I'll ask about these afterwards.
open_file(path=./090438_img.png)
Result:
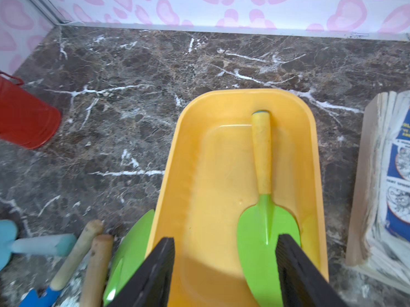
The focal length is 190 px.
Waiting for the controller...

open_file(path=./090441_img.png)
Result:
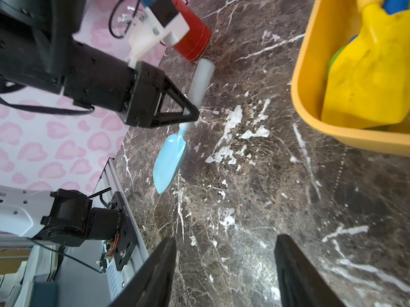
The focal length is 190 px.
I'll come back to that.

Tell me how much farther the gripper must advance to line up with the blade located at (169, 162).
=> 19.7 centimeters
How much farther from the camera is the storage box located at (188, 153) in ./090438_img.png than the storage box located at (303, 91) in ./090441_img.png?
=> 9.1 centimeters
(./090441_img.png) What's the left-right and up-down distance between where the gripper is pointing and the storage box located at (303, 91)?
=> Right: 7.0 centimeters, then up: 5.3 centimeters
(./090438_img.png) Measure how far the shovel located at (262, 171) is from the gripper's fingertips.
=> 15.1 centimeters
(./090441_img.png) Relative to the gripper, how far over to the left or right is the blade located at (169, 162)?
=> Left: 8.9 centimeters
